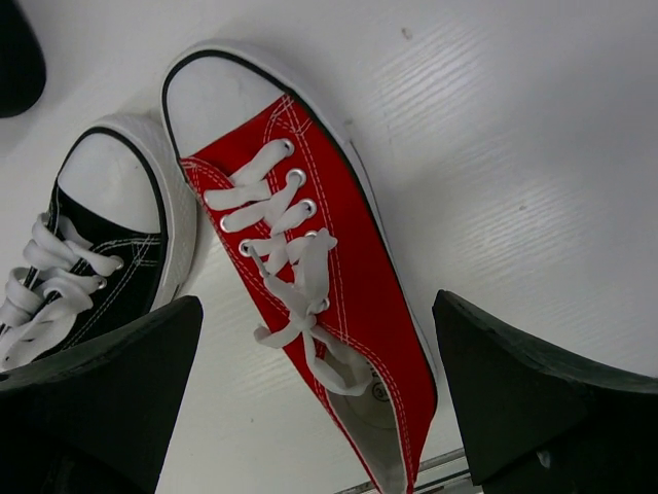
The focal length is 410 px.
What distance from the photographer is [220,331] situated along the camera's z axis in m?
0.28

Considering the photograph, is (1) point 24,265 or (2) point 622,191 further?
(1) point 24,265

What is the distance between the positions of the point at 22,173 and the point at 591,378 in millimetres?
341

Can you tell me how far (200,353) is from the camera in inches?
11.31

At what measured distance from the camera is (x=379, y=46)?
0.727 feet

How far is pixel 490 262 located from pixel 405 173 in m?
0.07

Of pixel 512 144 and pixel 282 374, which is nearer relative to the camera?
pixel 512 144

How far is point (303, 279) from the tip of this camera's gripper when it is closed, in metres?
0.05

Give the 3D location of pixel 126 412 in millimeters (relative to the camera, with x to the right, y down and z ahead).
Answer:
(-48, 38, 95)

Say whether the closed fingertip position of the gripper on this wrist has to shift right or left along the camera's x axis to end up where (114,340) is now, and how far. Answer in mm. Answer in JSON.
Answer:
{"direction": "left", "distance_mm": 48}

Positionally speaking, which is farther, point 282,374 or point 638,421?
point 282,374

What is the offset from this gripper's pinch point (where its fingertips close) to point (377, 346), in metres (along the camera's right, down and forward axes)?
(0.028, 0.028, 0.050)

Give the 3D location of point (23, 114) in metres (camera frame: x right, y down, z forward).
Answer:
(-0.205, -0.090, 0.268)

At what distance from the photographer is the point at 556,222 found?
8.95 inches

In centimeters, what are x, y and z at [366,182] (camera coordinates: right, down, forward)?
(1.9, -3.7, 22.2)

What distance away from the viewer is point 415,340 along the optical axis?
22.5 centimetres

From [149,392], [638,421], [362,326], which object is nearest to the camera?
[638,421]

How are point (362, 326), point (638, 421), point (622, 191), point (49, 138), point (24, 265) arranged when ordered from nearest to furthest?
1. point (638, 421)
2. point (362, 326)
3. point (622, 191)
4. point (49, 138)
5. point (24, 265)

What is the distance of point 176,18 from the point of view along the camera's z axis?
236mm

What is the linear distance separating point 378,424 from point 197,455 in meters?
0.16

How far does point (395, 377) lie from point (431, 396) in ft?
0.13

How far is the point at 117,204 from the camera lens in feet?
0.74

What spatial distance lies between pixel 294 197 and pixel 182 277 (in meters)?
0.11

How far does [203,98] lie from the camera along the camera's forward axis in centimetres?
20.1

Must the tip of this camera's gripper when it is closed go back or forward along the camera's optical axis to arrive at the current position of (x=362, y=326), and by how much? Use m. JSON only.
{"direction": "forward", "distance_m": 0.049}

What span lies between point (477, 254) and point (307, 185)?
111 mm

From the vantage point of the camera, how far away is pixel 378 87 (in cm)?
22.7
